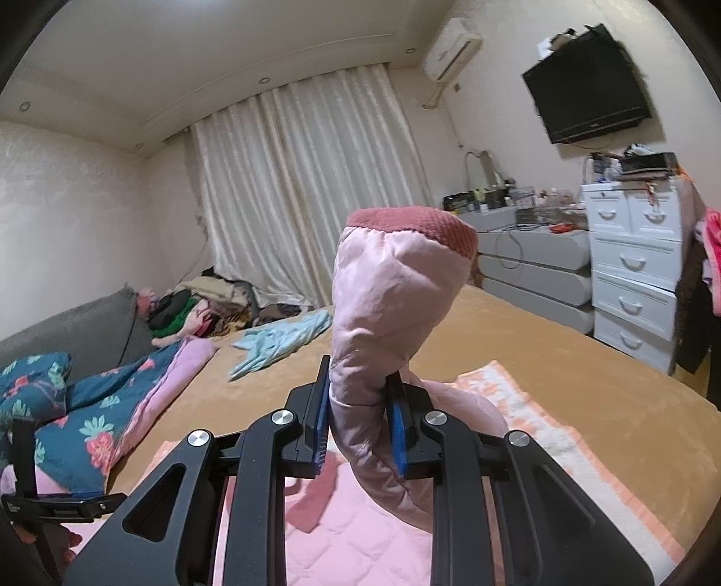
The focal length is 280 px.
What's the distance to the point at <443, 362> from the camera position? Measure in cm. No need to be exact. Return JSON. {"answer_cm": 69}
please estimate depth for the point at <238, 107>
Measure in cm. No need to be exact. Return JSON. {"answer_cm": 220}
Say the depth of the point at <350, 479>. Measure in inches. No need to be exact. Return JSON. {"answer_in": 15}
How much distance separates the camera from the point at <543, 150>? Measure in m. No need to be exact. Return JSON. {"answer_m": 1.33}
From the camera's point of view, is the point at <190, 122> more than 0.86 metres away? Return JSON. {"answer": true}
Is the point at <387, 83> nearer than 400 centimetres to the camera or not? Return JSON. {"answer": true}
